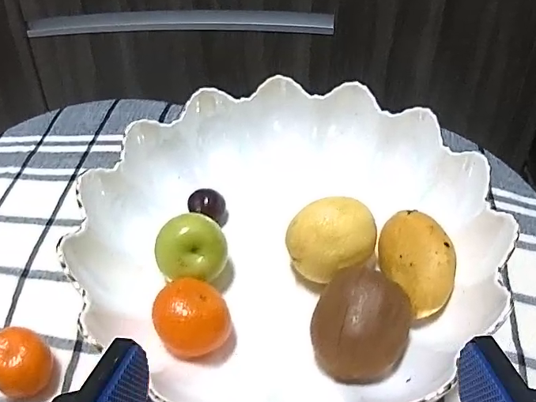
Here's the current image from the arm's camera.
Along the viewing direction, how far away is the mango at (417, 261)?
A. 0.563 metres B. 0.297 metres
B.
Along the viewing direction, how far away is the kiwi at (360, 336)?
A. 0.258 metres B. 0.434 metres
A.
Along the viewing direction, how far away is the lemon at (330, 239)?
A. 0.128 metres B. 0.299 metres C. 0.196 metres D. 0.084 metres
B.
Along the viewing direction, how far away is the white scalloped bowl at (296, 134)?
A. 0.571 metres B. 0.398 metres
B.
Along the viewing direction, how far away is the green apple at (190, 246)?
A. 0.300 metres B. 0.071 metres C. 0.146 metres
A.
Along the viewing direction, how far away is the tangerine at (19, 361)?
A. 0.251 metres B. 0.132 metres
A.
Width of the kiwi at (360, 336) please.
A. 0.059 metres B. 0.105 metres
A.
